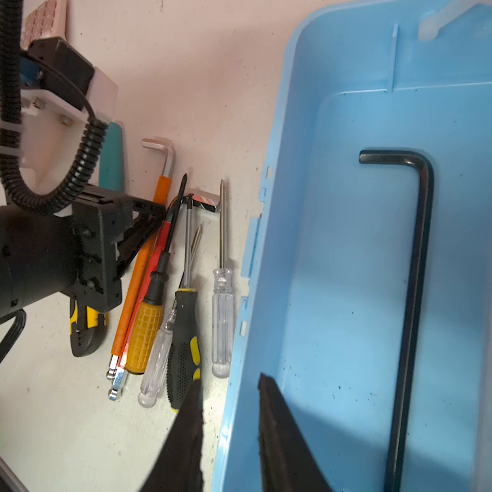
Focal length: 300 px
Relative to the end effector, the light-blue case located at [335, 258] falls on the right.
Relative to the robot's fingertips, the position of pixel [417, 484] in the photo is lower.
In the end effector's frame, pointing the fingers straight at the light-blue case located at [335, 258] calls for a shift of 0.077 meters right and 0.027 meters down.
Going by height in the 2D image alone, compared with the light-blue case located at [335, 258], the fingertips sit lower.
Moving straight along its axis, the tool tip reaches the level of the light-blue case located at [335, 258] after 0.114 meters.
